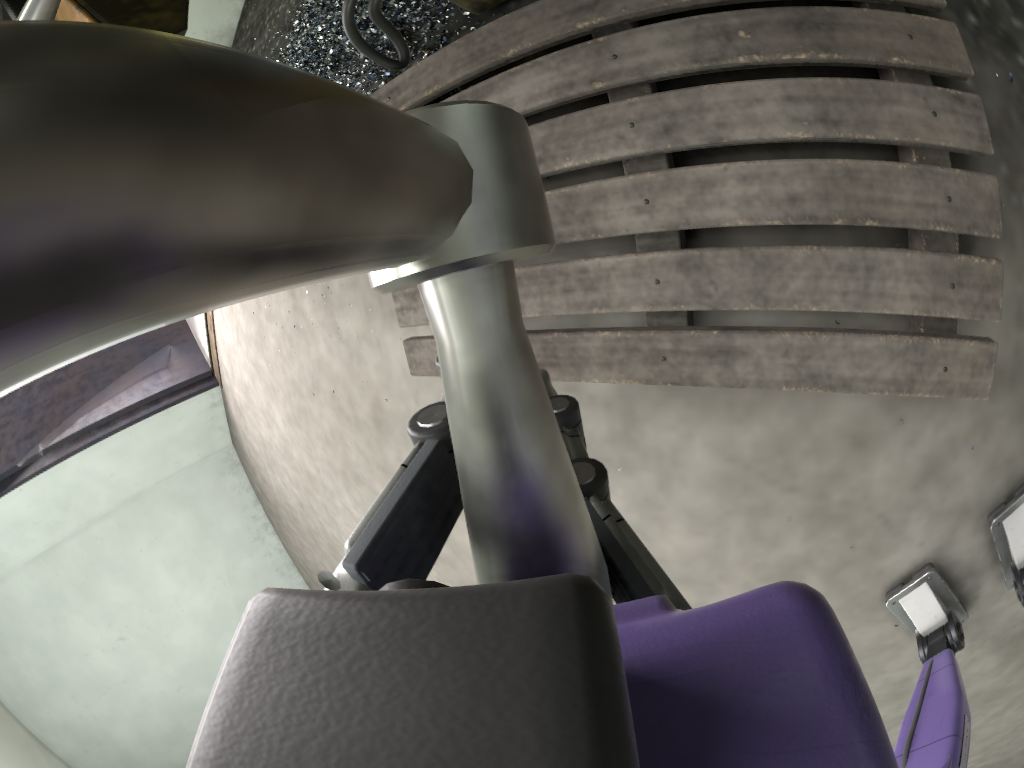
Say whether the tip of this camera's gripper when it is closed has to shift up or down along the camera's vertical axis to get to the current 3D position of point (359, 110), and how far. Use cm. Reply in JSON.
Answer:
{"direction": "up", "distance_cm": 3.3}

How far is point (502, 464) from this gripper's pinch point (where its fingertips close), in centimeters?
9.5

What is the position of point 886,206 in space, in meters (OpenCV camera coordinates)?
(0.335, -0.159, 0.208)

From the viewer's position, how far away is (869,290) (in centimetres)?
24.6

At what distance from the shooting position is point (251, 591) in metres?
2.01

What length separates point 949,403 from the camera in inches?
9.96

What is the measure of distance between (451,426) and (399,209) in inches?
1.53

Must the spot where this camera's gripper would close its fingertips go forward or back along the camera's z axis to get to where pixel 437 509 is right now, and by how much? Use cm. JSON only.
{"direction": "back", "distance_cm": 7.3}

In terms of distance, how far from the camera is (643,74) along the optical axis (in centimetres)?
28.6

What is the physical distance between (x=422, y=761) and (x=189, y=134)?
0.03 metres

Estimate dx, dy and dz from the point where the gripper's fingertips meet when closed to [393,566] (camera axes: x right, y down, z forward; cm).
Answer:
(-2.7, 2.2, -8.9)

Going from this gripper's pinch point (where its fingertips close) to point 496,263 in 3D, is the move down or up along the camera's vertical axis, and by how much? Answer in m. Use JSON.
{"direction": "up", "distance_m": 0.028}

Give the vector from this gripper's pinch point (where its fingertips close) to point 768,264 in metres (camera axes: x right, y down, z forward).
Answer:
(0.233, -0.123, 0.145)

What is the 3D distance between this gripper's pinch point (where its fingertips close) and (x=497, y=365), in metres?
0.10

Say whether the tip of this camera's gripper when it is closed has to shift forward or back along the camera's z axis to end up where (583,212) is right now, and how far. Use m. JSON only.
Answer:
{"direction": "forward", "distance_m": 0.228}

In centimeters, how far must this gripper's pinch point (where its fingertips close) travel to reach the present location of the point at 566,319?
38.3

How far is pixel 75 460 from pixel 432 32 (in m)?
2.30

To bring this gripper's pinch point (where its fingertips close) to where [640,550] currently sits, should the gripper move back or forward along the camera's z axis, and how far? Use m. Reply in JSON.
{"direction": "back", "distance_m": 0.072}

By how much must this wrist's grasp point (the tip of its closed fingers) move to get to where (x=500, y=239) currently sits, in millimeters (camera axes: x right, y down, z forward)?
(-7, -30, -108)

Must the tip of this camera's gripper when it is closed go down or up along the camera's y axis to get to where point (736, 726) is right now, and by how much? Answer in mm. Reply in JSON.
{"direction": "down", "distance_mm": 21}
